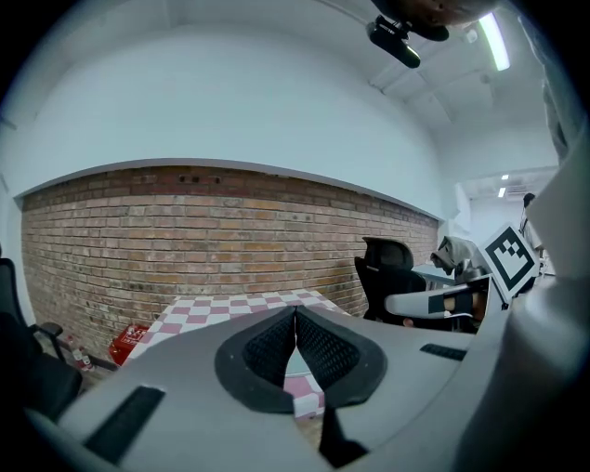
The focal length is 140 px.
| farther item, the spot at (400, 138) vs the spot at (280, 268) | the spot at (400, 138) |
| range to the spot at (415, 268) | 128.9 centimetres |
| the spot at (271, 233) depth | 77.3 centimetres |
